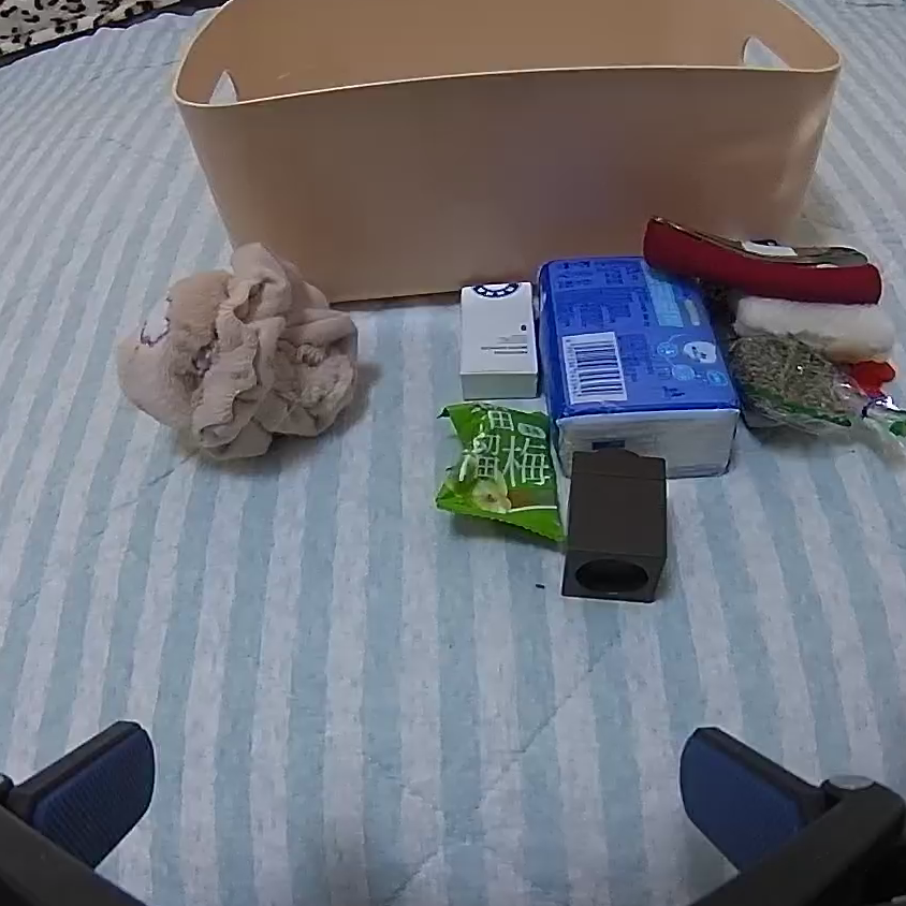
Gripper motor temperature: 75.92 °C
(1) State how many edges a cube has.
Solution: Twelve edges
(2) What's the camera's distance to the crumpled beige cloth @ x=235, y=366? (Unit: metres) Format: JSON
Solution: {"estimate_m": 0.274}
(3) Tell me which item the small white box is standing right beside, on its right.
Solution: The small white box is right beside the blue plastic-wrapped pack.
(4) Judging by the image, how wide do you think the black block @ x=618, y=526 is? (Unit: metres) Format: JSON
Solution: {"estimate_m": 0.033}
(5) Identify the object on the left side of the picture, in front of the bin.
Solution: It is a crumpled, fuzzy piece of beige-pink fabric.
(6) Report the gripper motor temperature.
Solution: The gripper motor temperature is 75.92 °C.
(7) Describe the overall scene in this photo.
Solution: Several small household items, including packets, boxes and a crumpled piece of fabric, lie on a striped bedspread. A large tan bin stands behind them, and the two jaws of a gripper show at the bottom corners.
